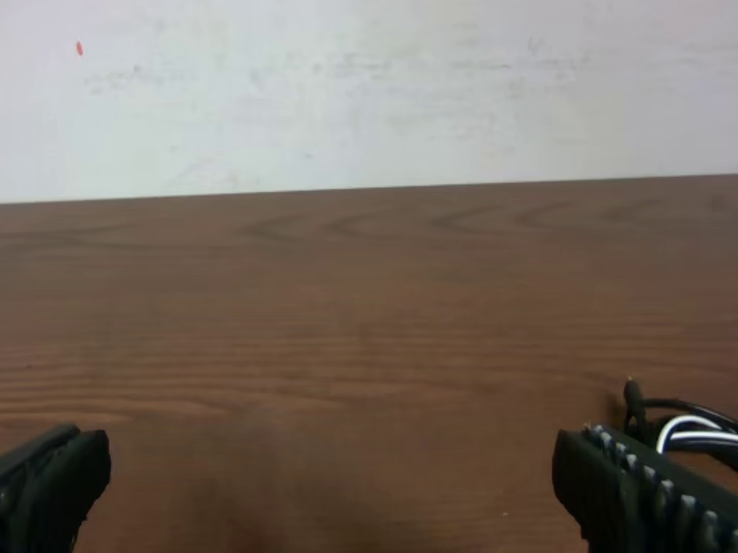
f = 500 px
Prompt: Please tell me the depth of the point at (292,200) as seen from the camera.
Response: 58.0 cm

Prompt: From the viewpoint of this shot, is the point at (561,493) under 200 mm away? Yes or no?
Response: yes

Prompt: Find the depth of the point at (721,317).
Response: 41.7 cm

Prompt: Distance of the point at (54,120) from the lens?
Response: 51.8 cm

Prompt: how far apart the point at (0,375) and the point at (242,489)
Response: 20.1 cm

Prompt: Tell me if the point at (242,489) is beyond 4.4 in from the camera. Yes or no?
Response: yes

